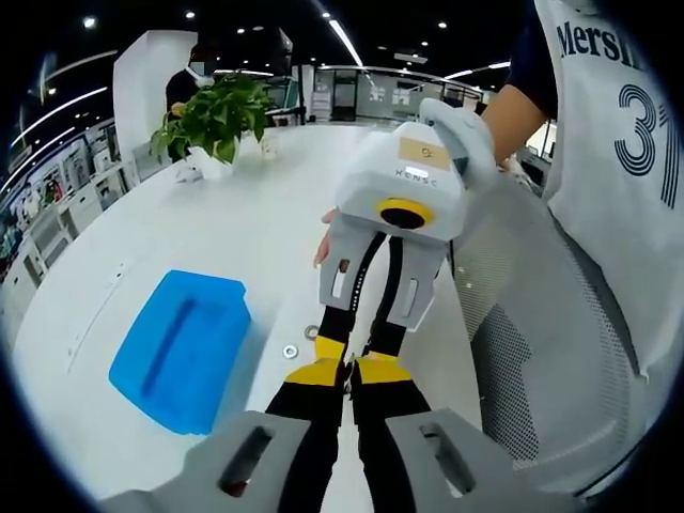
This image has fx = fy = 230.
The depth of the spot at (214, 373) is 15.9 centimetres.
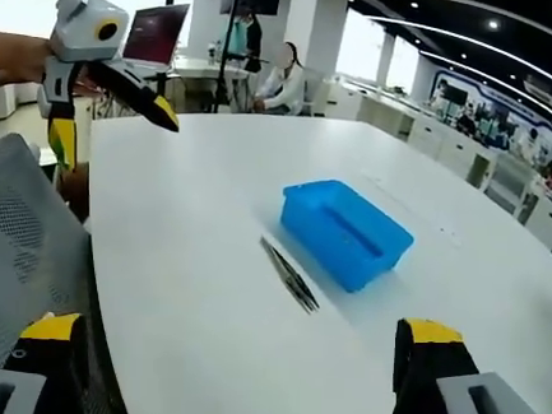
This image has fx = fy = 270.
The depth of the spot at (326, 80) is 346.6 centimetres.
